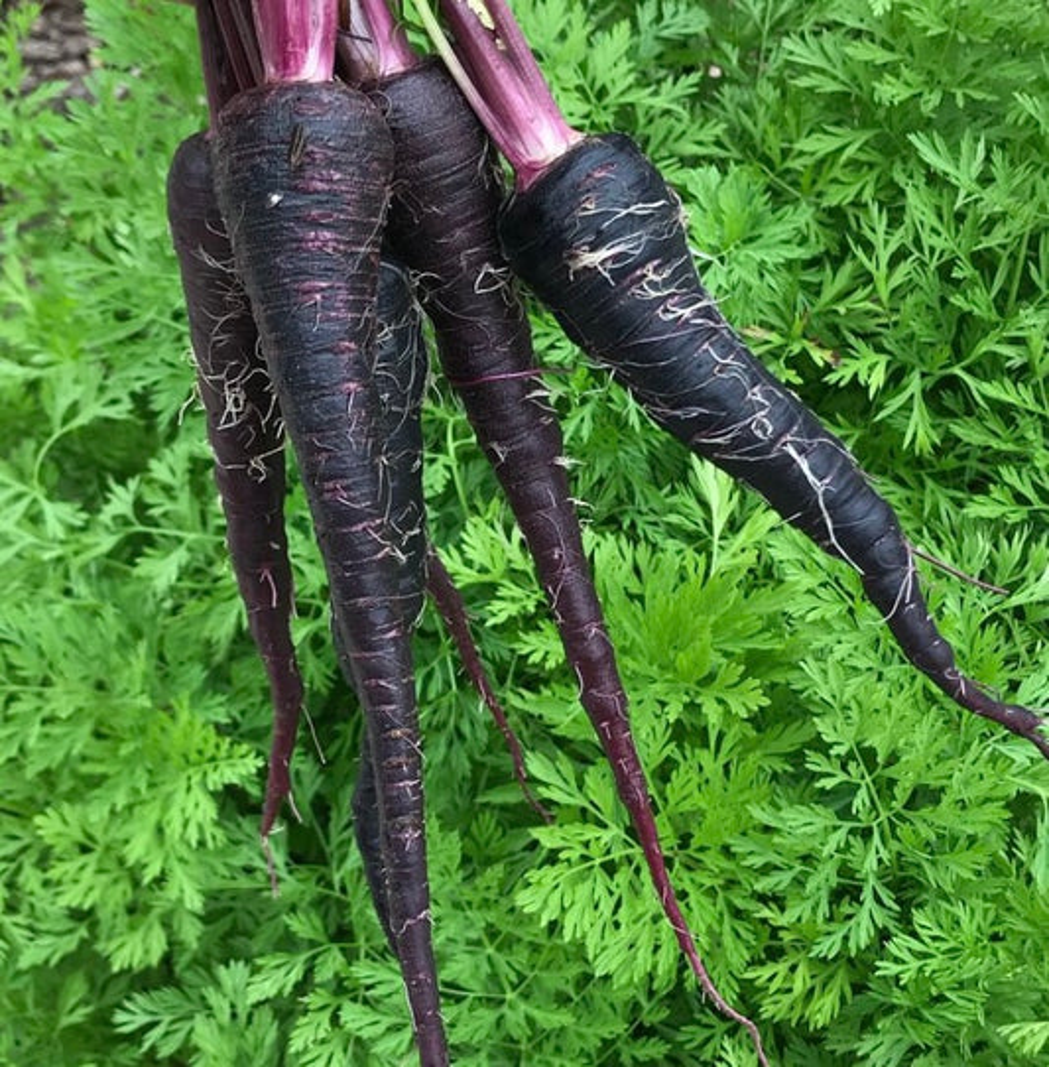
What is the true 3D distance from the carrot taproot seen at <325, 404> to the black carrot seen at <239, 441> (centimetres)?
5.9 centimetres.

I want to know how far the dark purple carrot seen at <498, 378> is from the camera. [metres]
0.413 metres.

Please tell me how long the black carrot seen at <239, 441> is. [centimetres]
17.7 centimetres.

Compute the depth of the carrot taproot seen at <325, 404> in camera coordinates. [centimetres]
37.7 centimetres.

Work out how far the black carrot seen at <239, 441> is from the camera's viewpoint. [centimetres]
42.8 centimetres.

